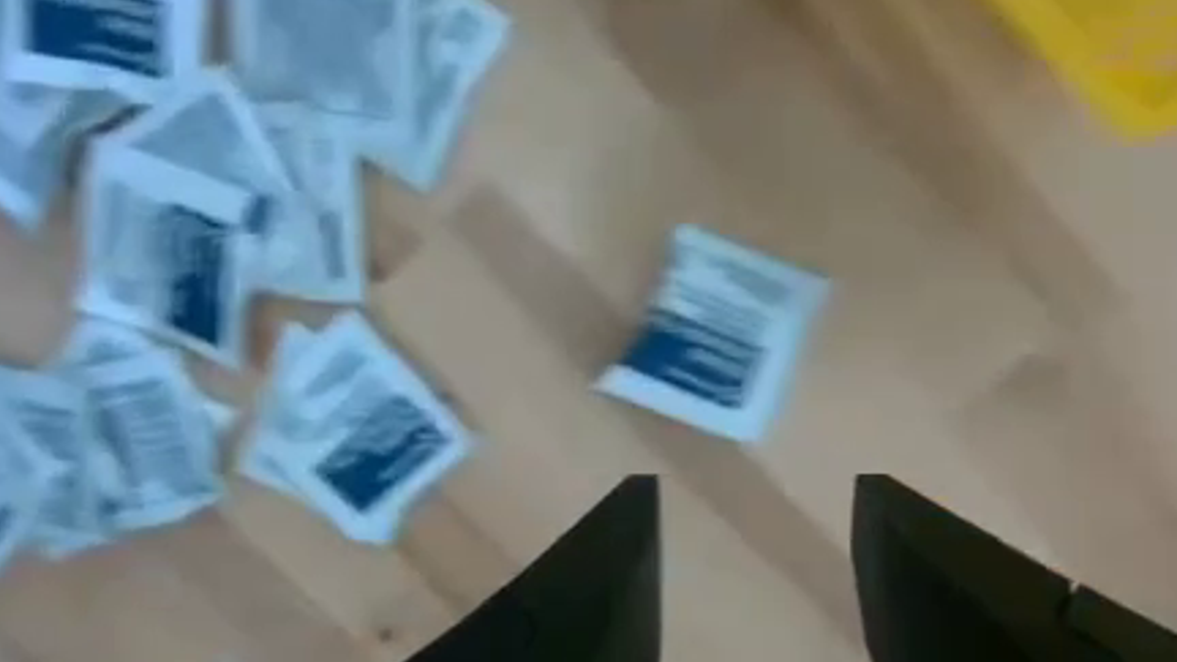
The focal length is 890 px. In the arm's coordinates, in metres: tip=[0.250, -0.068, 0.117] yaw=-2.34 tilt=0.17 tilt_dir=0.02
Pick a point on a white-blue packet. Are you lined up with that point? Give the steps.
White-blue packet: at (707, 366)
Going straight down, the gripper lands at: (791, 324)
Offset right in the picture ≈ -0.023 m
Offset up in the picture ≈ -0.012 m
Picture right, in the arm's axes = (cos(yaw), sin(yaw)) = (cos(-2.34), sin(-2.34)) = (-0.696, -0.718)
Picture up, in the arm's axes = (-sin(yaw), cos(yaw)) = (0.718, -0.696)
Move = offset right × picture right + offset up × picture up = -0.023 × (-0.696, -0.718) + (-0.012) × (0.718, -0.696) = (0.007, 0.025) m
New position = tip + move = (0.250, -0.068) + (0.007, 0.025) = (0.257, -0.043) m
Distance to move = √(0.007² + 0.025²) = 0.026 m
Lined up (within 0.02 m)? 0.026 ≥ 0.02, so no
